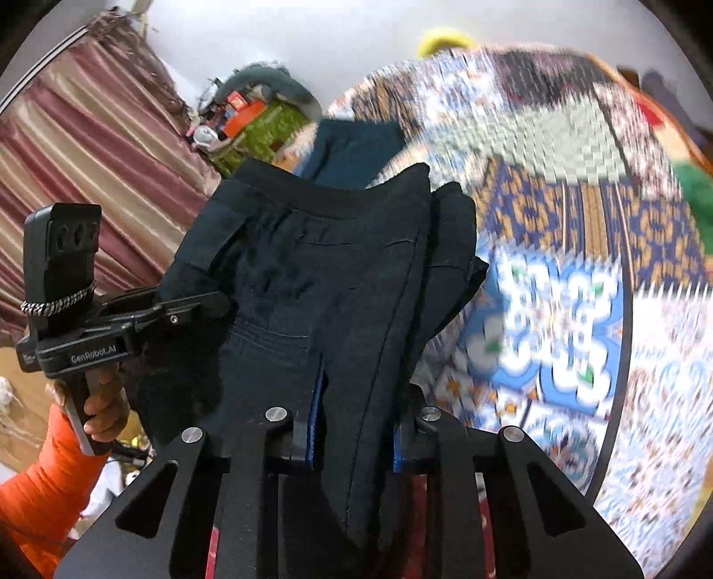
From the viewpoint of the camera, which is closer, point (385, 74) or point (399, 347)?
point (399, 347)

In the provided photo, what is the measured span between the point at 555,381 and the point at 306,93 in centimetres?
178.1

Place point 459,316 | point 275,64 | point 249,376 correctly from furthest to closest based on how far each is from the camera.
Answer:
point 275,64 → point 459,316 → point 249,376

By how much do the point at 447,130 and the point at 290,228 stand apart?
294 mm

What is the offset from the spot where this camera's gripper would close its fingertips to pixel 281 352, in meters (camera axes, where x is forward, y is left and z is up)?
(0.030, 0.041, 0.003)

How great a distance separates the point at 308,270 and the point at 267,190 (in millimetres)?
64

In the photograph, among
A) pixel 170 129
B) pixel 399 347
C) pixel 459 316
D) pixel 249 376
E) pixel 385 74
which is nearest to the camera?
pixel 399 347

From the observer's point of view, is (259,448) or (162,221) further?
(162,221)

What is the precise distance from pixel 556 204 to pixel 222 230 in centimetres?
31.8

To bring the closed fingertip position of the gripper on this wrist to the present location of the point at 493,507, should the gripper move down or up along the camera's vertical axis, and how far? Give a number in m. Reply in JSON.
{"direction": "down", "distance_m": 0.021}

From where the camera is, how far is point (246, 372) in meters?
0.162

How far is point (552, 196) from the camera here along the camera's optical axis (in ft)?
0.752

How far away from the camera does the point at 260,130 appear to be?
1.301 m

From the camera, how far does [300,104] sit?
1.413m

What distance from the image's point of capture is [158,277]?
1.405 metres

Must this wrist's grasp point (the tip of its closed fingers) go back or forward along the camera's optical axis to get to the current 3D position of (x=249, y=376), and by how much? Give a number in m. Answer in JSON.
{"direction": "forward", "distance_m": 0.031}

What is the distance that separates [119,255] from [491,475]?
186.0cm

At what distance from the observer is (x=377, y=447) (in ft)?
0.229

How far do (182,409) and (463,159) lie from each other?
0.364 m

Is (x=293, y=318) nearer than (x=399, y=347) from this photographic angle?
No

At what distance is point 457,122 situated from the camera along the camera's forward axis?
360 mm

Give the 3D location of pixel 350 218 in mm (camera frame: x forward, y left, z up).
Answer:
(185, -1, 53)

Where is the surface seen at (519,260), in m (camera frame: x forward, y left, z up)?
(0.209, -0.152, 0.031)

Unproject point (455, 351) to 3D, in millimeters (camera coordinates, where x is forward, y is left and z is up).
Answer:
(192, -80, -42)

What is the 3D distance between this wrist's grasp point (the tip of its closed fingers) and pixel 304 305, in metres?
0.056

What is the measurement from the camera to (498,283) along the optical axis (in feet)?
0.679

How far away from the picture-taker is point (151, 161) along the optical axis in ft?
4.157
